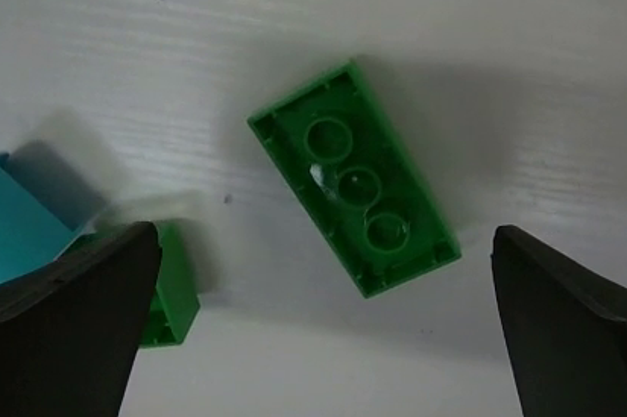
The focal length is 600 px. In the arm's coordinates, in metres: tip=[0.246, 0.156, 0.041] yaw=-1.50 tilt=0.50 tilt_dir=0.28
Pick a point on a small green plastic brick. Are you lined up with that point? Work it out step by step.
Small green plastic brick: pixel (330, 138)
Where the gripper would land: (333, 204)
Error right in the picture ~ -0.001 m
Error up in the picture ~ 0.019 m
Picture right, in the arm's axes = (cos(yaw), sin(yaw)) = (cos(-1.50), sin(-1.50)) = (0.071, -0.997)
Picture up, in the arm's axes = (-sin(yaw), cos(yaw)) = (0.997, 0.071)
Move = error right * picture right + error up * picture up = -0.001 * (0.071, -0.997) + 0.019 * (0.997, 0.071) = (0.019, 0.002) m
New position = tip + move = (0.246, 0.156) + (0.019, 0.002) = (0.265, 0.158) m
Length of the move = sqrt(0.019**2 + 0.002**2) = 0.019 m
Lined up (within 0.02 m)? 0.019 < 0.02, so yes
